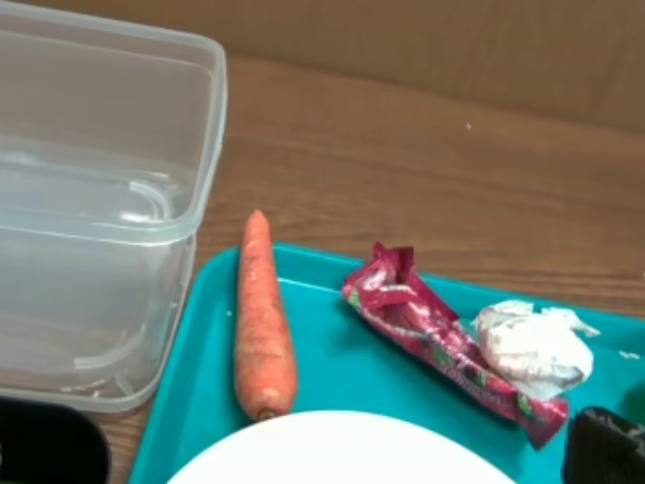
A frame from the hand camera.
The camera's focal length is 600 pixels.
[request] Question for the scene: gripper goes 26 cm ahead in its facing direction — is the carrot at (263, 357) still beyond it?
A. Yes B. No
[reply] B.
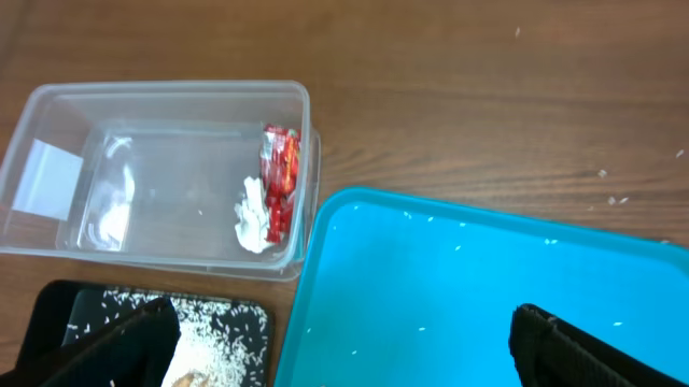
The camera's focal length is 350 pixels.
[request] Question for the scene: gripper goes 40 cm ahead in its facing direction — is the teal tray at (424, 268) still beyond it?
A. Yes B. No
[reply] B.
